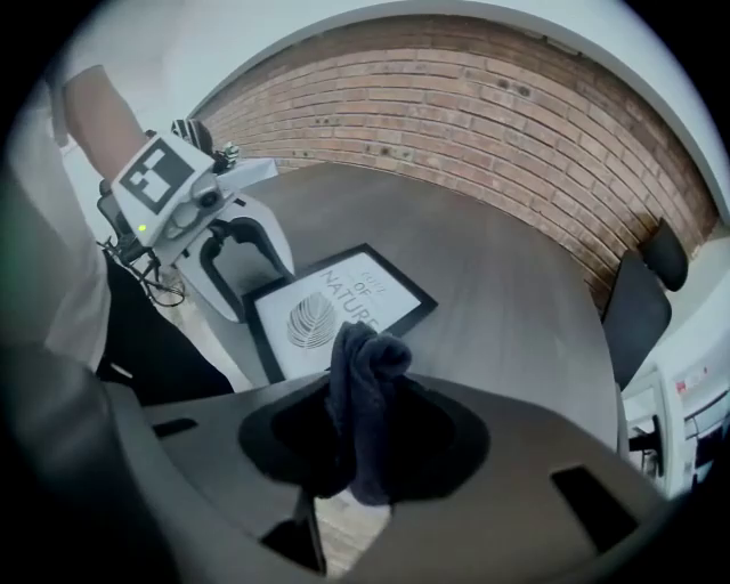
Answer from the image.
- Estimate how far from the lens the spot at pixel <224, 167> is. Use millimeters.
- 728 mm
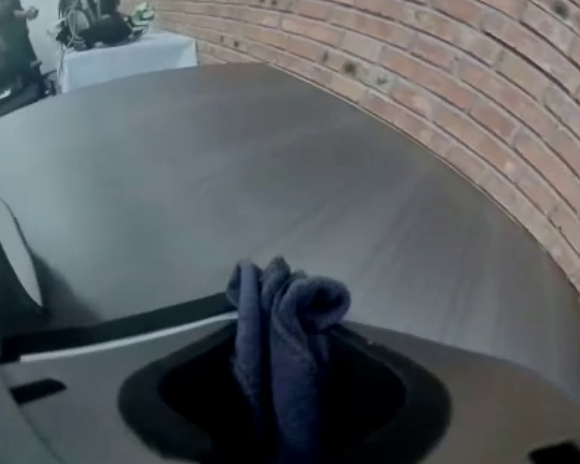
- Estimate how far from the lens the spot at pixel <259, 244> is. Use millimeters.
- 211 mm
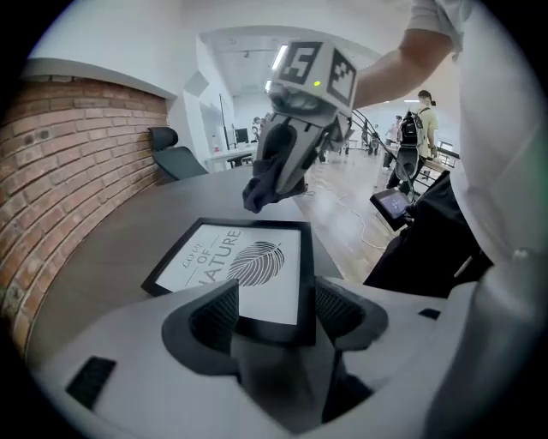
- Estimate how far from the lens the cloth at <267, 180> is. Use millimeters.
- 161 mm
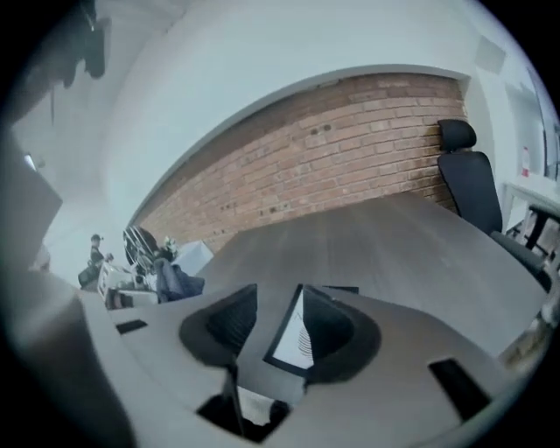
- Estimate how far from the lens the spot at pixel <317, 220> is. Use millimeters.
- 685 mm
